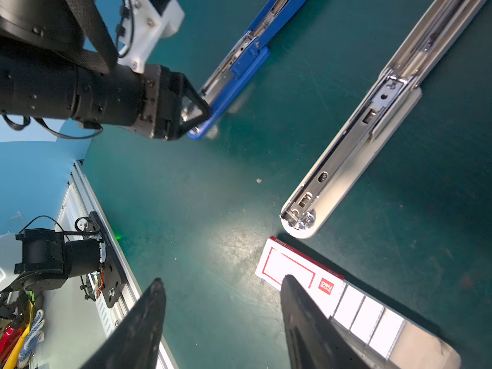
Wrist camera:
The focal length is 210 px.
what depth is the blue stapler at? 23.6 cm
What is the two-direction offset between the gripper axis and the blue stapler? Right 3.6 cm, up 8.8 cm
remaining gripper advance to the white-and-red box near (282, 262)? 7.6 cm
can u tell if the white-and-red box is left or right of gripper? Right
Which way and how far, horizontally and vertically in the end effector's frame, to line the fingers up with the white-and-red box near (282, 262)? Right 6.2 cm, down 7.4 cm
